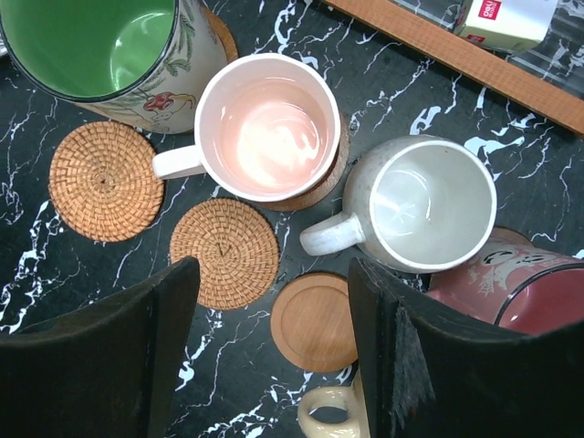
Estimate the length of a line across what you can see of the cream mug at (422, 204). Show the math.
Real size ≈ 9.5 cm
Opposite edges: (344, 190), (495, 217)
Size in the image = √((495 − 344)² + (217 − 190)²) = 153 px
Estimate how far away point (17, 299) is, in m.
0.34
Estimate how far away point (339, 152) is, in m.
0.29
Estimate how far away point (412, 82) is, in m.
0.30
